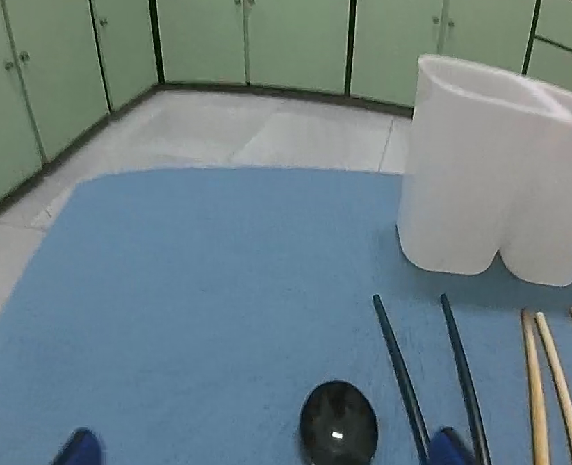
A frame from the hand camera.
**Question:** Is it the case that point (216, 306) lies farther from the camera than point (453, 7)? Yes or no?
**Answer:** No

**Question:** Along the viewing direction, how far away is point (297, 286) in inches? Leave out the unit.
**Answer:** 10.0

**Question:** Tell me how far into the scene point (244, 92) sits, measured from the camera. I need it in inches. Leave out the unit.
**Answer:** 80.0

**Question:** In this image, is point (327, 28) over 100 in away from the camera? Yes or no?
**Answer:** No

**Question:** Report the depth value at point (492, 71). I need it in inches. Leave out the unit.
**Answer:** 9.6

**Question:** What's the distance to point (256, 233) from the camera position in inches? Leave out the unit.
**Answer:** 11.6

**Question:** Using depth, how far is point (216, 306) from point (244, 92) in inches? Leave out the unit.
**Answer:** 76.6

